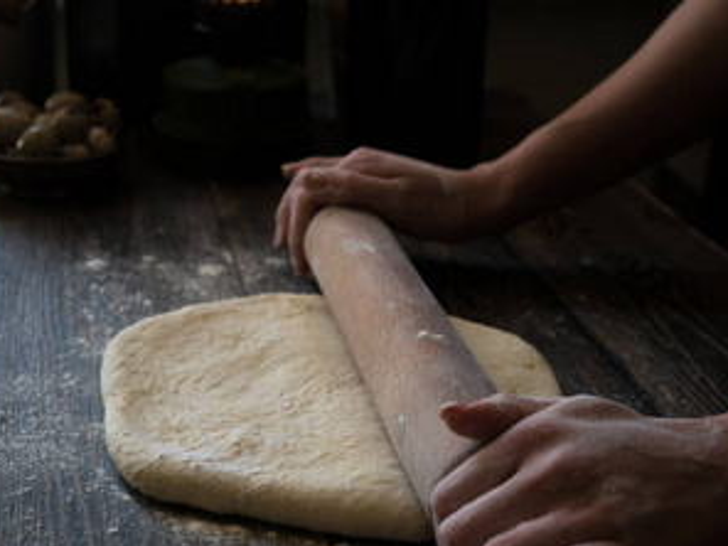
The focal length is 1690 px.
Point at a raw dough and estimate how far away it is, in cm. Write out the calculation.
Position in the image: (274, 414)
Edges: (106, 399), (554, 394)
Apparent size = √((554 − 106)² + (399 − 394)²) = 448 px
True size ≈ 27.3 cm
Depth = focal length × true size ÷ apparent size = 1690 × 27.3 ÷ 448 = 103.0 cm
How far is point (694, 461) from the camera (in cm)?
86.9
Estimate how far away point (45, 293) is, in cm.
118.9
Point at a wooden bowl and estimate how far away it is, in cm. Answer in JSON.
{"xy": [40, 170], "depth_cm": 133.5}
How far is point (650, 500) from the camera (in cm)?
85.6
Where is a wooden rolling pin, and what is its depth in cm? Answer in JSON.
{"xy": [419, 394], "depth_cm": 96.4}
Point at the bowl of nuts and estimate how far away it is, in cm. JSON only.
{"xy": [43, 141], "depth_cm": 133.4}
